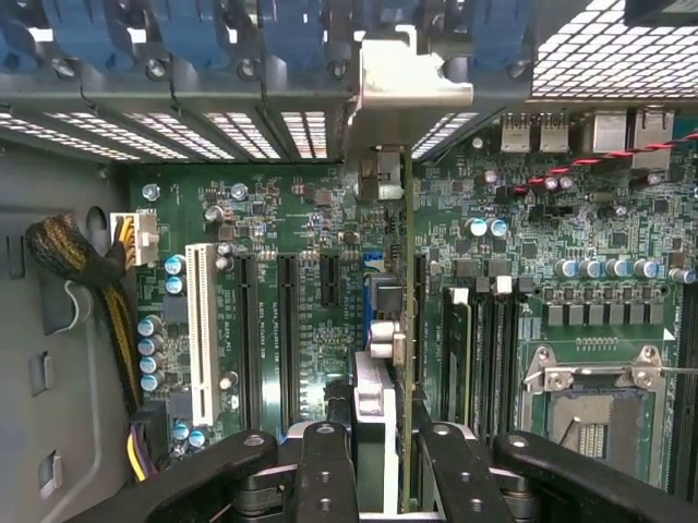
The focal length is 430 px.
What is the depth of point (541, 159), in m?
0.209
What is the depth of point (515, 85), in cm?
9.9
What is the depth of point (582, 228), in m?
0.213
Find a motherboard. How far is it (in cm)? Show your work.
Location: (546, 289)
Edges: (137, 282), (680, 313)
Size in pixels = sqrt((680 - 137)**2 + (313 - 282)**2) = 544 px
Physical size ~ 27.5 cm
Depth = focal length * physical size / size in pixels = 430 * 27.5 / 544 = 21.7 cm
